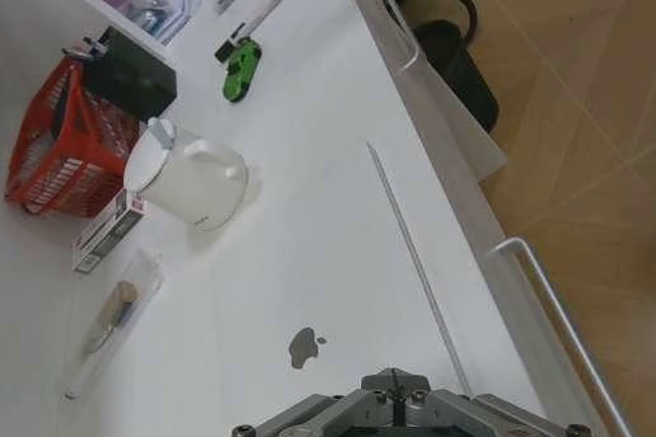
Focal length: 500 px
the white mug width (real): 12.0 cm
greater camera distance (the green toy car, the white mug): the green toy car
